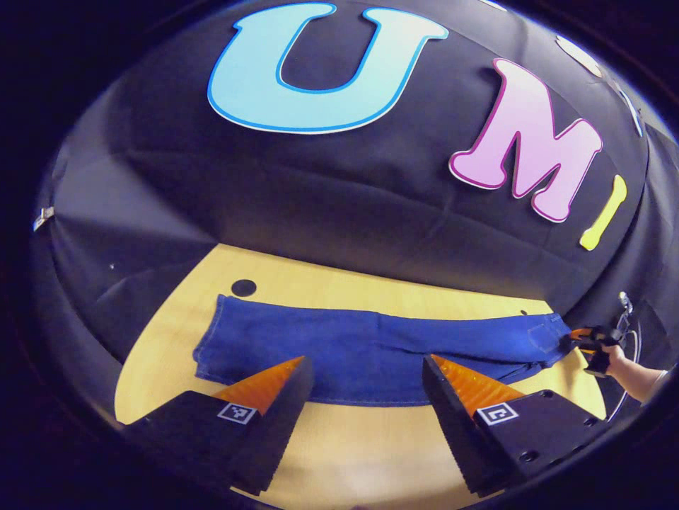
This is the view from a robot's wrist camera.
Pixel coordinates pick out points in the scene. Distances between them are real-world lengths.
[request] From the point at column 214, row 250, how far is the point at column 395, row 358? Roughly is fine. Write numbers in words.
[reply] Twenty inches
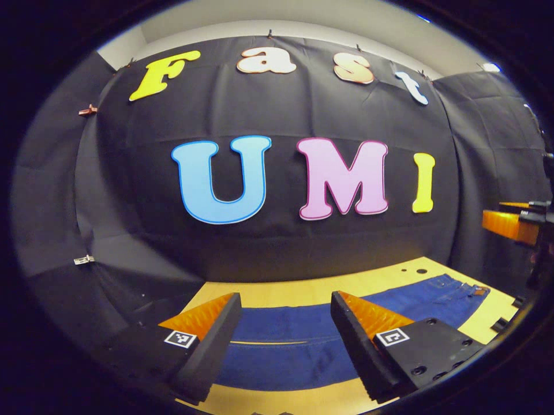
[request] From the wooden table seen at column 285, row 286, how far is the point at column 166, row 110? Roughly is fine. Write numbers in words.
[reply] Thirty-nine inches
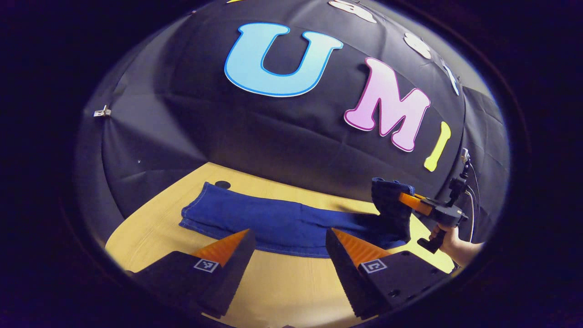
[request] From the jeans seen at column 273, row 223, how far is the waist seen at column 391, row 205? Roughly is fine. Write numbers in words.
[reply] Thirteen inches
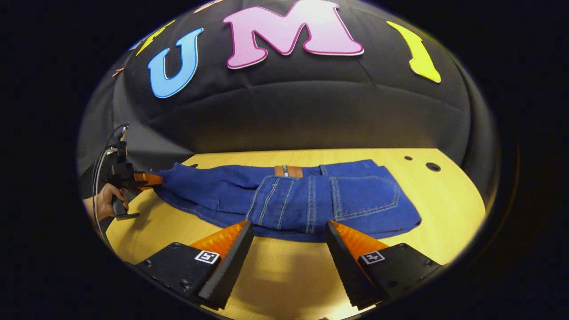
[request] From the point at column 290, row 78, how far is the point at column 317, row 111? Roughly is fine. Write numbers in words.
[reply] Five inches
